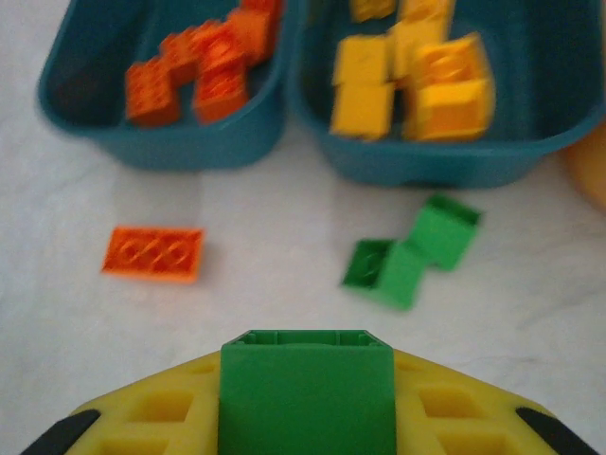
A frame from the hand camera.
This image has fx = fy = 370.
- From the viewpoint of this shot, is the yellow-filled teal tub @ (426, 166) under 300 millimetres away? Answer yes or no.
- Yes
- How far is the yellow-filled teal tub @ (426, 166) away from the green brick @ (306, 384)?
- Approximately 162 millimetres.
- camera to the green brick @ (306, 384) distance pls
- Depth: 63 millimetres.
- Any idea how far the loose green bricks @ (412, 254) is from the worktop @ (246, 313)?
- It comes to 106 millimetres.
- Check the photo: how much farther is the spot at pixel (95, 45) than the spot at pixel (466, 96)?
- Looks like 94 millimetres.
